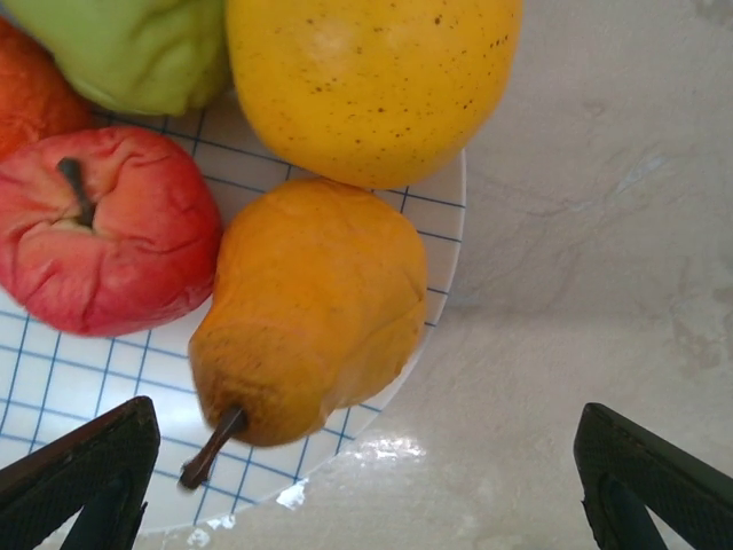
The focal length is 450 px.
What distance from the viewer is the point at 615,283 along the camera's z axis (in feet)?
0.586

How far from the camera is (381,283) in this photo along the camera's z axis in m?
0.116

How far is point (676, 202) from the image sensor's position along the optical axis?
179 mm

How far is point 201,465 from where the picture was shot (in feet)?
0.251

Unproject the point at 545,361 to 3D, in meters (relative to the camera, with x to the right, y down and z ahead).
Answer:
(0.072, 0.035, 0.178)

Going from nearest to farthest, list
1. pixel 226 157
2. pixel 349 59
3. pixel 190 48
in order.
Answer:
pixel 349 59 → pixel 190 48 → pixel 226 157

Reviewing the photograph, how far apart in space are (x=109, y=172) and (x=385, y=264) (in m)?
0.074

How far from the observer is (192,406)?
0.168 m

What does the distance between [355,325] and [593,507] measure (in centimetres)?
6.0

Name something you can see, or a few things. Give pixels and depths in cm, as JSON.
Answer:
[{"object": "orange pear", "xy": [309, 309], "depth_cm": 10.1}, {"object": "yellow fruit", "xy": [372, 80], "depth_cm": 9.8}, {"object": "red apple", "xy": [109, 229], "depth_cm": 11.2}]

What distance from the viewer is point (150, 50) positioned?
0.110 metres

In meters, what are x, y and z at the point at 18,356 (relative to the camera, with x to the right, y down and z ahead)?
(-0.127, 0.031, 0.164)

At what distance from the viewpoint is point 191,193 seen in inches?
4.88

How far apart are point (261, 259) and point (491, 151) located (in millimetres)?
108

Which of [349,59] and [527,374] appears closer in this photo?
[349,59]

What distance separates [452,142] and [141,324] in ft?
0.319

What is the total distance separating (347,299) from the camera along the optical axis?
4.24 inches

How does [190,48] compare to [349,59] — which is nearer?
[349,59]
